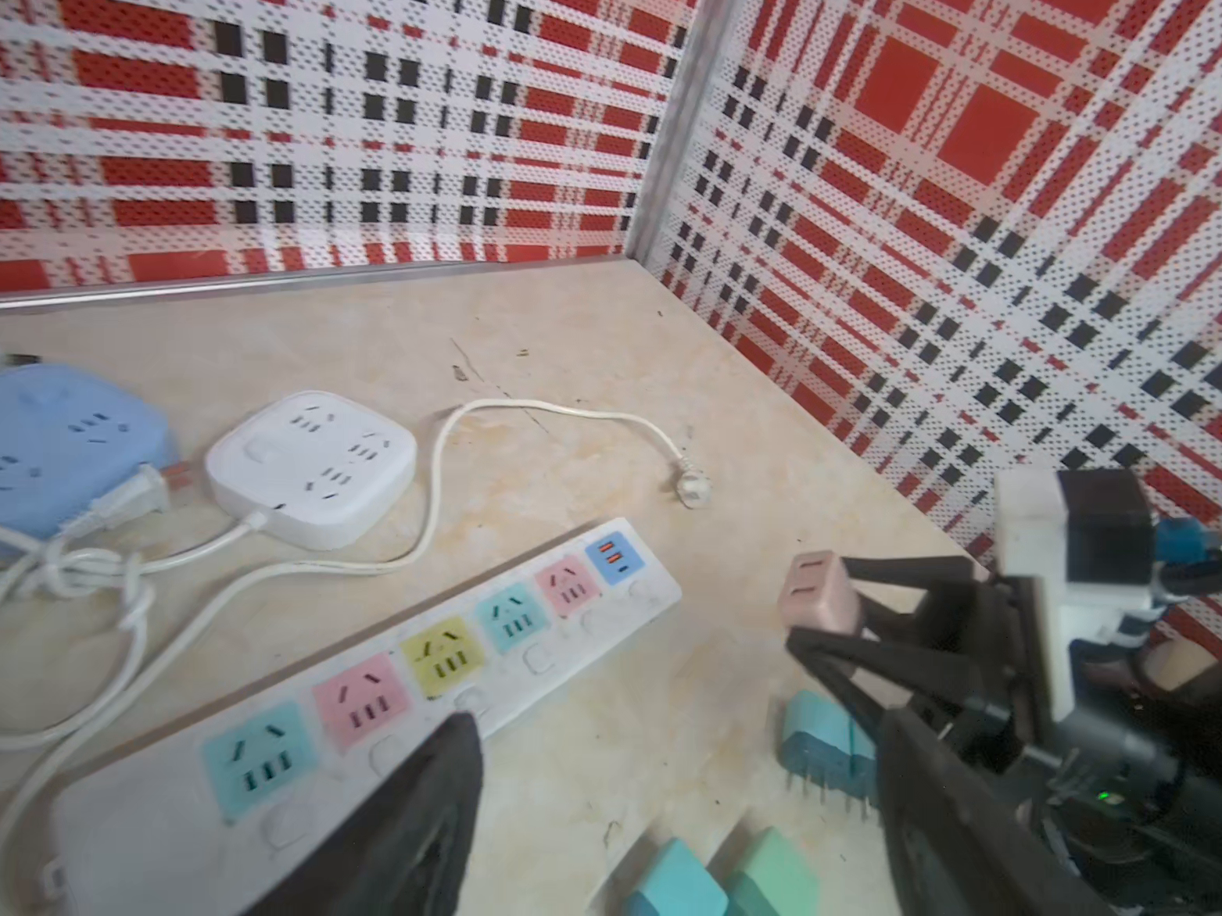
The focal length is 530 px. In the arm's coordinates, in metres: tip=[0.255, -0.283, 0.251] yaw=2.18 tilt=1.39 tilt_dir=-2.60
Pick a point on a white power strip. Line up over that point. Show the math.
White power strip: pixel (180, 829)
Where the gripper would land: below the picture
Gap right in the picture ≈ -0.136 m
Gap up in the picture ≈ 0.036 m
Picture right, in the arm's axes = (cos(yaw), sin(yaw)) = (cos(2.18), sin(2.18)) = (-0.572, 0.820)
Picture up, in the arm's axes = (-sin(yaw), cos(yaw)) = (-0.820, -0.572)
Move = gap right * picture right + gap up * picture up = -0.136 * (-0.572, 0.820) + 0.036 * (-0.820, -0.572) = (0.048, -0.132) m
Goal = tip + move = (0.255, -0.283) + (0.048, -0.132) = (0.303, -0.415) m
Length of the move = sqrt(0.048^2 + (-0.132)^2) = 0.140 m
Lined up before moving (within 0.02 m)? 0.140 >= 0.02, so no
